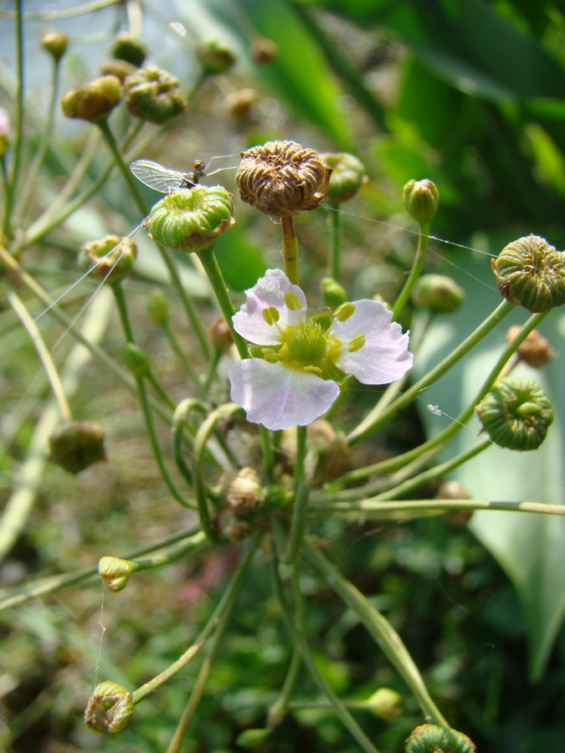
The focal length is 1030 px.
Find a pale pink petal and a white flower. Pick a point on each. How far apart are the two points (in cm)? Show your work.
Pale pink petal: at (279, 393), depth ≈ 6.1 cm
White flower: at (310, 353), depth ≈ 6.4 cm
Gap in the image plane ≈ 0.3 cm
Depth gap = 6.4 - 6.1 = 0.3 cm
Total distance = √(gap in the image plane² + depth gap²) = √(0.3² + 0.3²) = 0.4 cm
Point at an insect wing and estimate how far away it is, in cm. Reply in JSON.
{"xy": [156, 176], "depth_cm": 6.5}
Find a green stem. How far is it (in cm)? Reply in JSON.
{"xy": [377, 632], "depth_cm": 6.9}
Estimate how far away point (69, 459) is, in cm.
7.7
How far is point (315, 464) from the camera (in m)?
0.072
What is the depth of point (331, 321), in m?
0.066
